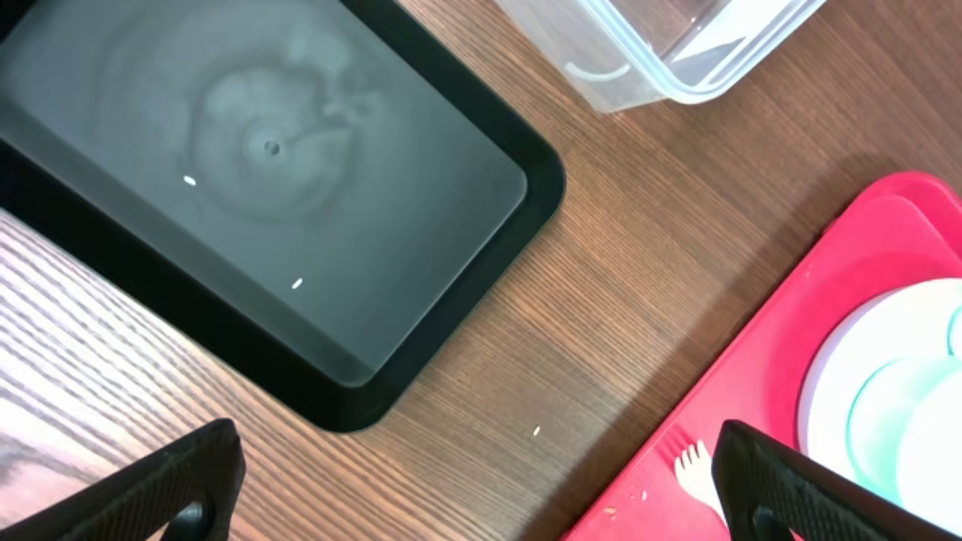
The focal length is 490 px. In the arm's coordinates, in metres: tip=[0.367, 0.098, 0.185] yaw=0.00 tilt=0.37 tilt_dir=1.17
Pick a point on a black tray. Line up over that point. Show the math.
Black tray: at (341, 404)
Going straight down, the gripper lands at: (429, 291)
Error right in the image: about -0.049 m
Error up in the image: about -0.064 m
Image right, in the arm's axes = (cos(yaw), sin(yaw)) = (cos(0.00), sin(0.00)) = (1.000, 0.000)
Image up, in the arm's axes = (-sin(yaw), cos(yaw)) = (0.000, 1.000)
Move = error right * image right + error up * image up = -0.049 * (1.000, 0.000) + (-0.064) * (0.000, 1.000) = (-0.049, -0.064) m
Goal = tip + move = (0.367, 0.098) + (-0.049, -0.064) = (0.318, 0.034) m
Length of the move = sqrt((-0.049)^2 + (-0.064)^2) = 0.081 m
Lined up already (within 0.02 m)? 0.081 >= 0.02, so no
